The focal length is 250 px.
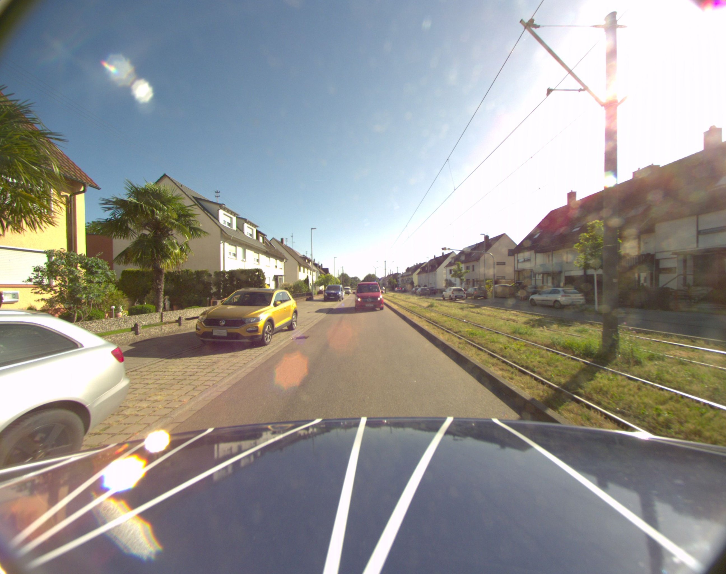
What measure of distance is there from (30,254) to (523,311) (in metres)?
22.7

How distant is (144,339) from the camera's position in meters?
7.04

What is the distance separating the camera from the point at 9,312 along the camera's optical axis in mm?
8719

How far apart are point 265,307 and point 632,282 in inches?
1071

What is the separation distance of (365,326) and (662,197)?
27.4m

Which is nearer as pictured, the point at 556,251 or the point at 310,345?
the point at 310,345

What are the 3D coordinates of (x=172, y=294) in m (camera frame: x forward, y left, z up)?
(15.66, 11.75, -0.31)

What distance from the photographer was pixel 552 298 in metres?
17.9

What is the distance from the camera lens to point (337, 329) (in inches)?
405

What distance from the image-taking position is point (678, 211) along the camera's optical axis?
18.2 meters

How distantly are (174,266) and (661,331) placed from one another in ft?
57.0

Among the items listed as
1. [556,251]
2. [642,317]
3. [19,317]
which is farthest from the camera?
[556,251]

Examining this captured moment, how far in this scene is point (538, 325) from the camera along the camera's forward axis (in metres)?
9.75

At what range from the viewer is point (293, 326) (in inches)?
374

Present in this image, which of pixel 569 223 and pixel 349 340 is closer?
pixel 349 340

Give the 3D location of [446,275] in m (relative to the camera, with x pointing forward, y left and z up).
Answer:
(66.95, -21.59, 3.71)

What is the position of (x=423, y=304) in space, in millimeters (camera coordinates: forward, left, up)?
(20547, -4754, -1171)

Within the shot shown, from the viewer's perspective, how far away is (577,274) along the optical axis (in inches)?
1064

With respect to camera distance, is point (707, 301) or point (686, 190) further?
point (686, 190)

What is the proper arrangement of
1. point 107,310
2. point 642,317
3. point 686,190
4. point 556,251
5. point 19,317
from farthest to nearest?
point 556,251 > point 686,190 > point 642,317 > point 107,310 > point 19,317

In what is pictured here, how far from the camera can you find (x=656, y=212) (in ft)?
65.1

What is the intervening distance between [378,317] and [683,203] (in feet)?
78.9

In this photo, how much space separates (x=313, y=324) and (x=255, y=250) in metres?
20.3
